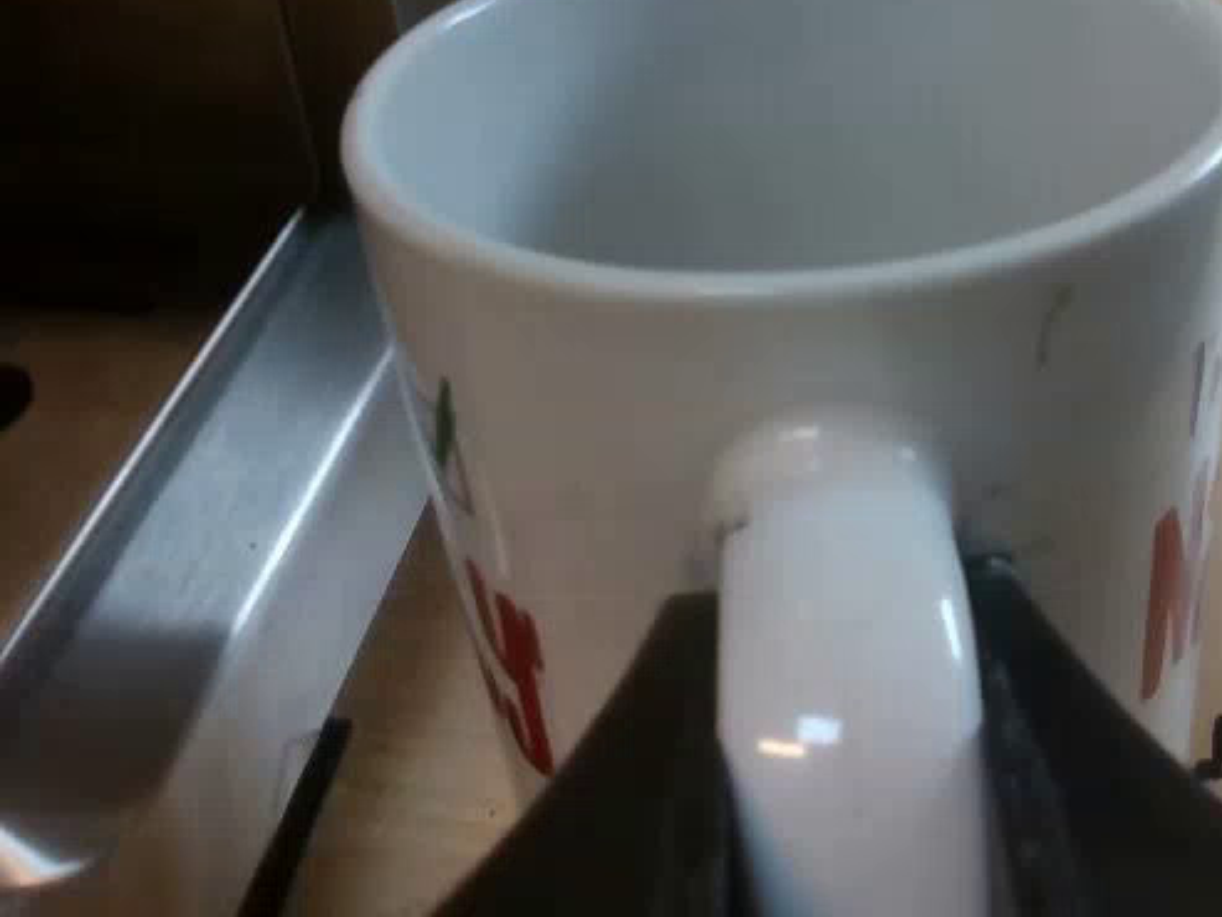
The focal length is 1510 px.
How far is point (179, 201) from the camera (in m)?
0.26
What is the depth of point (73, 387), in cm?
22.6
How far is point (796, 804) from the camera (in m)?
0.09
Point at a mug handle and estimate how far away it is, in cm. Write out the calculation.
Pixel: (846, 655)
Edges: (717, 673), (974, 660)
Size in the image = √((974 − 717)² + (673 − 660)²) = 257 px
Real size ≈ 1.6 cm
Distance from the camera = focal length × real size ÷ size in the image = 1510 × 1.6 ÷ 257 = 9.4 cm
